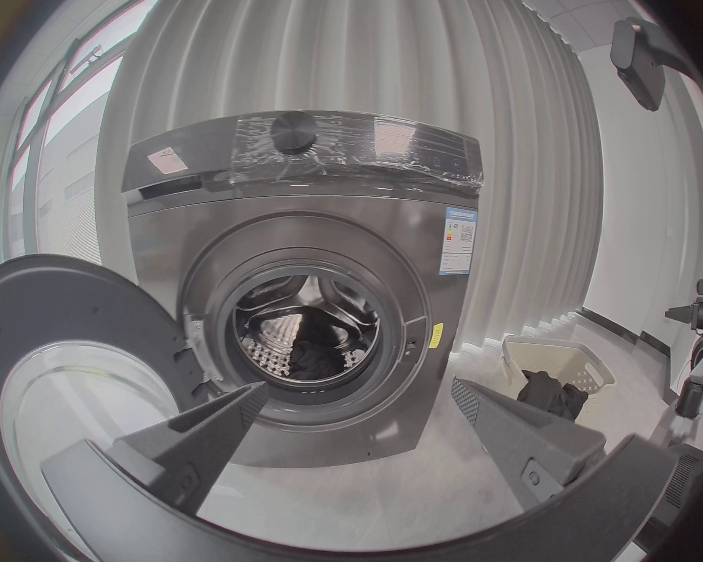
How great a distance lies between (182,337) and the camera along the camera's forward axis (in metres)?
0.242

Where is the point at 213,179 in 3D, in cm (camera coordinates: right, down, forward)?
(-18.0, -13.3, 21.1)

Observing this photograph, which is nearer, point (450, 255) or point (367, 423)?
point (450, 255)

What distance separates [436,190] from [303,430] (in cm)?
54.2

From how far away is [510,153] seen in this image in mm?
678

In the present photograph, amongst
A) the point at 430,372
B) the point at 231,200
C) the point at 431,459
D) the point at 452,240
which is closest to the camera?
the point at 231,200

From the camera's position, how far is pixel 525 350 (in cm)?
52.4

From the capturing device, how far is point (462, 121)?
2.132 feet

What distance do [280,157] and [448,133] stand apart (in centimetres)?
25.0

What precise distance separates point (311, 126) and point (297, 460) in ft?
2.394

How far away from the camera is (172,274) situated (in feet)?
0.800

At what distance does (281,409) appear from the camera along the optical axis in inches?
14.09

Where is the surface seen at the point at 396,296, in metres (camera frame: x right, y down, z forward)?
(0.072, 0.026, 0.319)

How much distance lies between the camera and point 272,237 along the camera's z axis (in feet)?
0.854

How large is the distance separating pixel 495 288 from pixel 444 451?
0.786 meters

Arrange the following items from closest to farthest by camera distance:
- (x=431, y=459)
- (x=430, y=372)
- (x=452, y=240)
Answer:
(x=452, y=240)
(x=430, y=372)
(x=431, y=459)

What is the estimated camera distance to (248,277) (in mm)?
271

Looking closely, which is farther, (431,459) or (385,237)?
(431,459)

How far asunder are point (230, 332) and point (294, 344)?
333 mm

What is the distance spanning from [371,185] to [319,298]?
1.364 feet

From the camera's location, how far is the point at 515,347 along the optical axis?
0.536 meters

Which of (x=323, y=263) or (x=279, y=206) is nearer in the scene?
(x=279, y=206)

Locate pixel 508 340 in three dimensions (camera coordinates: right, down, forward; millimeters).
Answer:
(519, 198, 535)
